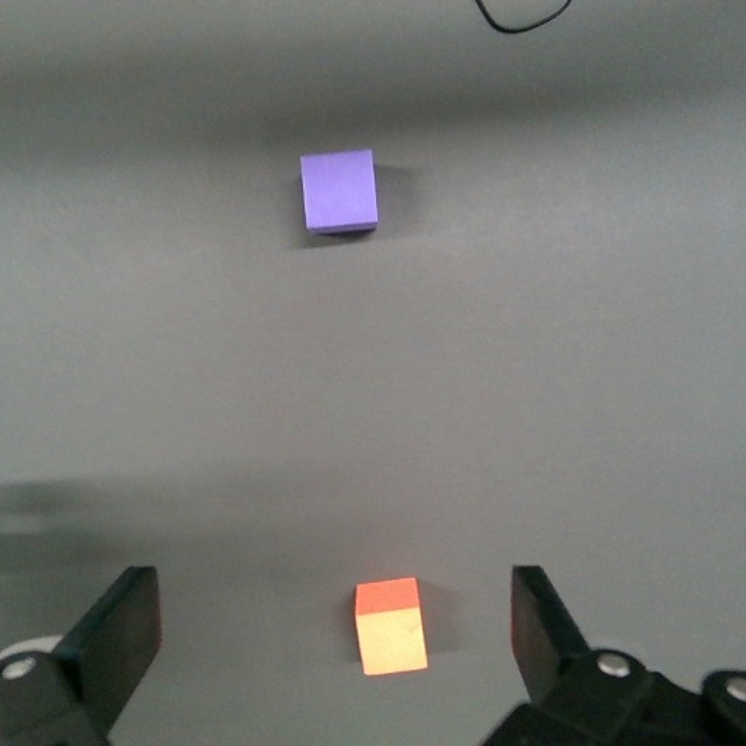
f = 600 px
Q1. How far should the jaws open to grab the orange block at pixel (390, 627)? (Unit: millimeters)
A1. around 63 millimeters

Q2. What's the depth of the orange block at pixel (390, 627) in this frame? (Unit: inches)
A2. around 22 inches

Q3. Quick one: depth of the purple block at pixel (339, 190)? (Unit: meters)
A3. around 0.51 meters

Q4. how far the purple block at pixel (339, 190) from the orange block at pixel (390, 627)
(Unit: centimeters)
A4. around 40 centimeters

